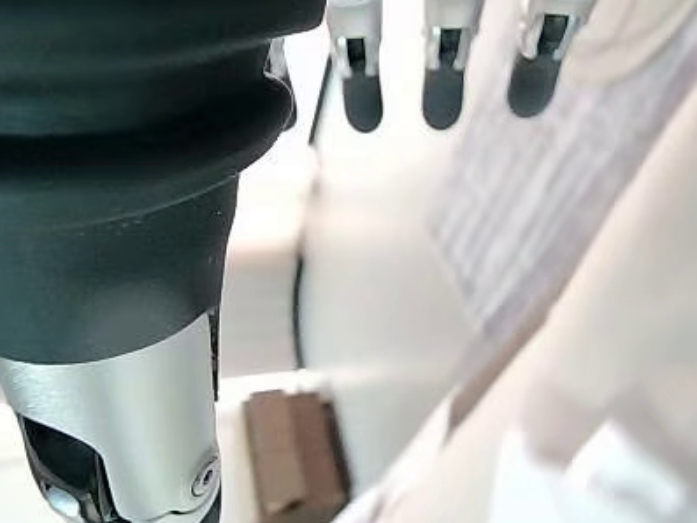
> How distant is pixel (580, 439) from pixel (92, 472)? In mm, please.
About 431 mm.
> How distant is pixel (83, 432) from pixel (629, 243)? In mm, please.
About 493 mm.
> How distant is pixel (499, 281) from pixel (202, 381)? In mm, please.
About 1181 mm.
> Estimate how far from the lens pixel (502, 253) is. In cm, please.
About 118.9 cm.
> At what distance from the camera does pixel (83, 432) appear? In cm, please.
About 6.4 cm.
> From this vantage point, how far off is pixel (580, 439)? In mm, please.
About 425 mm.
